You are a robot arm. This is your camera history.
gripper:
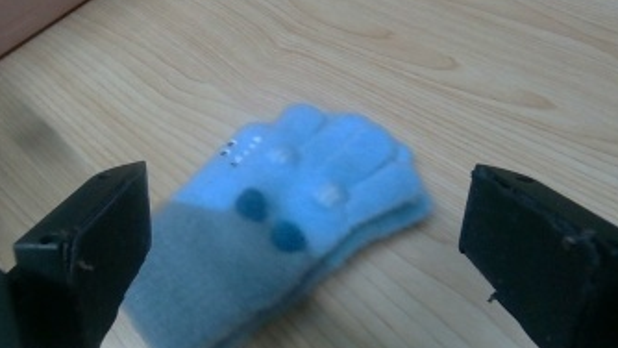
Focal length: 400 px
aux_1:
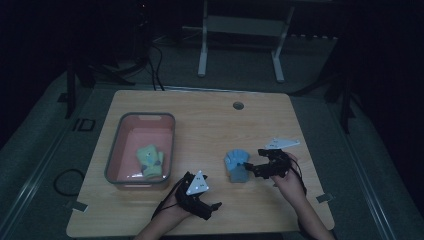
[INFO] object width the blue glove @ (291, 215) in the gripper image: 7 cm
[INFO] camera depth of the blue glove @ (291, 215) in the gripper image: 16 cm
